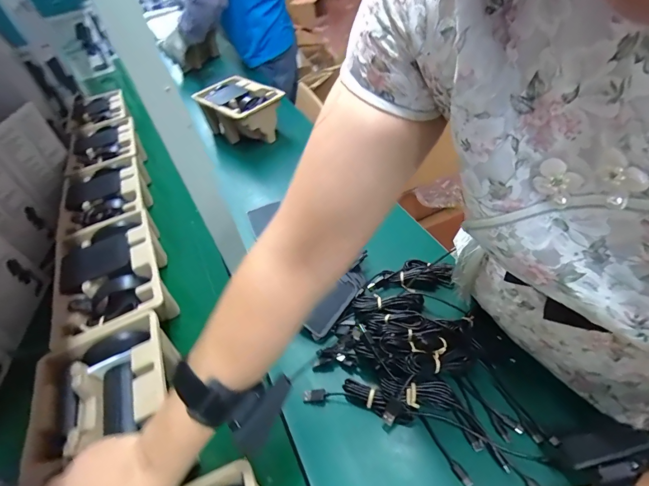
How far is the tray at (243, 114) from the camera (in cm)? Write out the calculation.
Endpoints: (191, 96), (284, 96)
Actual size ≈ 24.6 cm
Size in pixels = 284 - 191 = 93 px
Focal length ≈ 350 px
Distance from the camera = focal length × actual size / size in pixels = 350 × 24.6 / 93 = 92.6 cm
